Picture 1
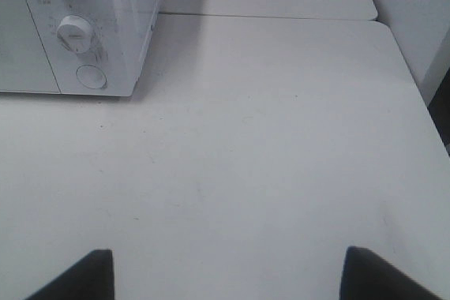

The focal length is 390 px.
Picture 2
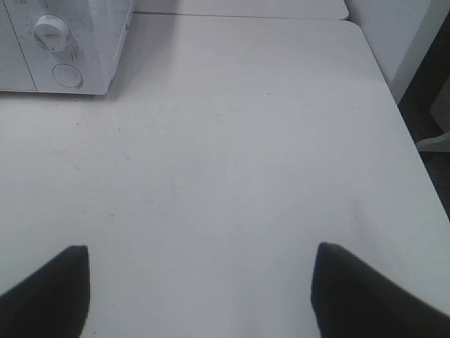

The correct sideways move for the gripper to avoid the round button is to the right.
